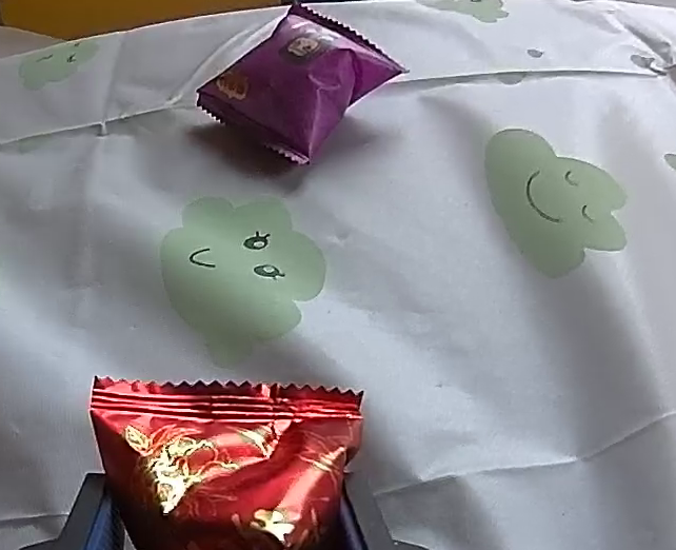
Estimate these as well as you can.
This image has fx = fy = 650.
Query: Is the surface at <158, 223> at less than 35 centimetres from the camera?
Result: yes
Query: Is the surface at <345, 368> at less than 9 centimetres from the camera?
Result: no
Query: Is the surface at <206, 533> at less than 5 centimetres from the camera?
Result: no
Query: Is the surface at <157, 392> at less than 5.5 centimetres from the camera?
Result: no
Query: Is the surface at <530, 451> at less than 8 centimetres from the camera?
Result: no
